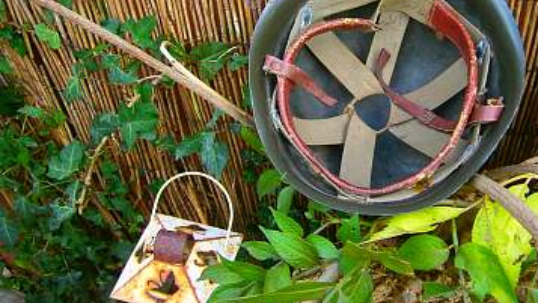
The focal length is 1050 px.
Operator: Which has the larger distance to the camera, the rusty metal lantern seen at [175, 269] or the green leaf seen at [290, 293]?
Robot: rusty metal lantern
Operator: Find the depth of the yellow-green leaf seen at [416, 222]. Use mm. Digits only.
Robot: 981
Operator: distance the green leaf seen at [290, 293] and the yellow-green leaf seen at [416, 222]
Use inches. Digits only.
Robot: 6.7
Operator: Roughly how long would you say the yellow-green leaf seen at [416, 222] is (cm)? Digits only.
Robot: 9.6
